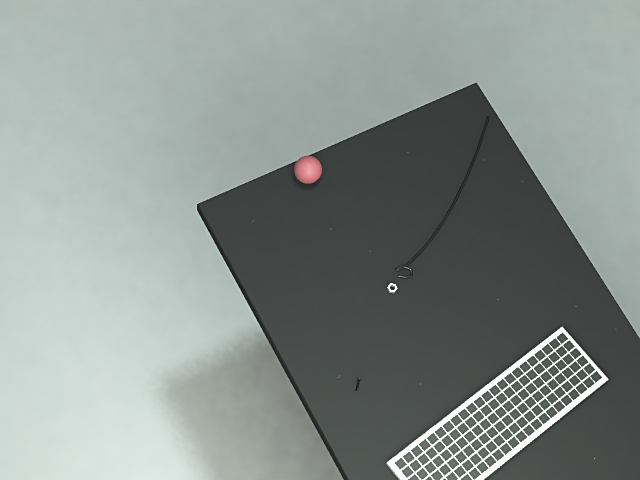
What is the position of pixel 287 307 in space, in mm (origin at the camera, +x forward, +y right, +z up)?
(2737, -61, -126)

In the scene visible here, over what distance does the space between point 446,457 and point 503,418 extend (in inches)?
5.19

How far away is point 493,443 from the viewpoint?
265.4 cm

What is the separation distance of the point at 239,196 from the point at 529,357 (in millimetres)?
629

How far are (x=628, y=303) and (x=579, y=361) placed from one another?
1.021m

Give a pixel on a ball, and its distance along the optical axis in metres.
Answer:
[307, 169], 2.799 metres

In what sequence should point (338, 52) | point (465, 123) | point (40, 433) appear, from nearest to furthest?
point (465, 123)
point (40, 433)
point (338, 52)

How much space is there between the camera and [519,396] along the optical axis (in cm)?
269.8

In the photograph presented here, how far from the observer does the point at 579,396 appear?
2710mm

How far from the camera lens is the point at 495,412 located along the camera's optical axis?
2.680 meters

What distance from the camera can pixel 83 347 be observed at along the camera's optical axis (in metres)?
3.516

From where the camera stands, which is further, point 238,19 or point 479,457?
point 238,19

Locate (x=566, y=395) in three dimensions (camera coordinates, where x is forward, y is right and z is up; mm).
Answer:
(2705, 454, -287)

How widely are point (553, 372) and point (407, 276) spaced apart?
0.326m

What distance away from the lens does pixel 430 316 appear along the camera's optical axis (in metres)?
2.759

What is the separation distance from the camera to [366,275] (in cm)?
277.9

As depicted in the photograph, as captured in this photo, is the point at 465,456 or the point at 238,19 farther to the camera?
the point at 238,19

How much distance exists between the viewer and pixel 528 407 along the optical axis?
2691 millimetres
